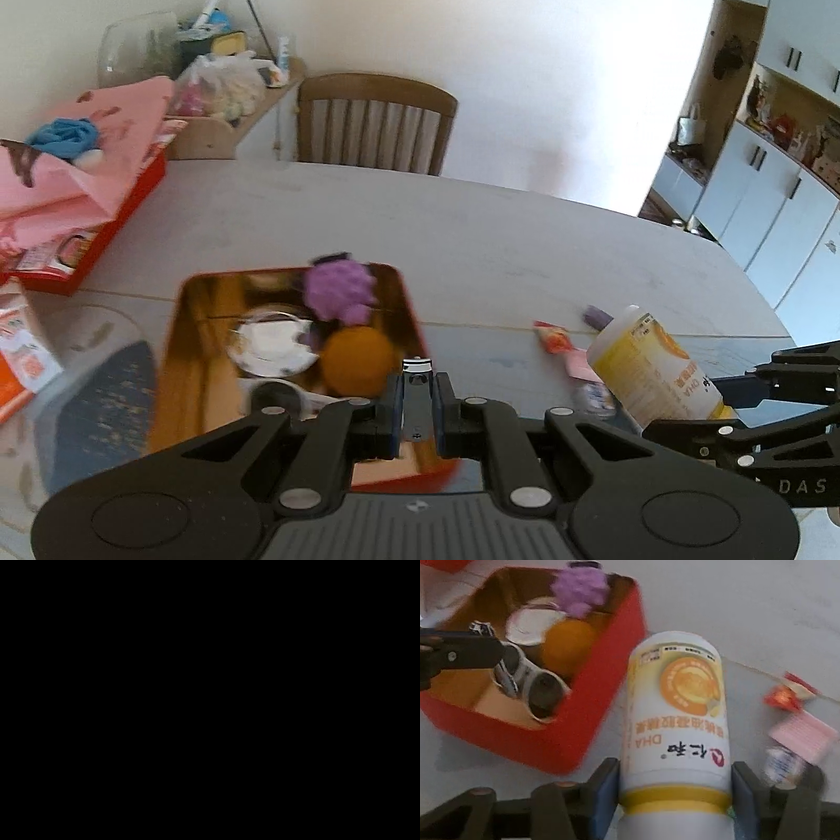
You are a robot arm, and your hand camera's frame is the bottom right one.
Question: With the gripper opened to 3.2 centimetres, will the purple plush at pixel (579,590) fit between the fingers? Answer yes or no.
Answer: No.

Question: Can you estimate how far the purple plush at pixel (579,590) is from the orange ball at pixel (568,640)?
Answer: 4.7 centimetres.

Question: Is it the round dish at pixel (531,625) or the small jar at pixel (782,766) that's closer to the camera?
Answer: The small jar.

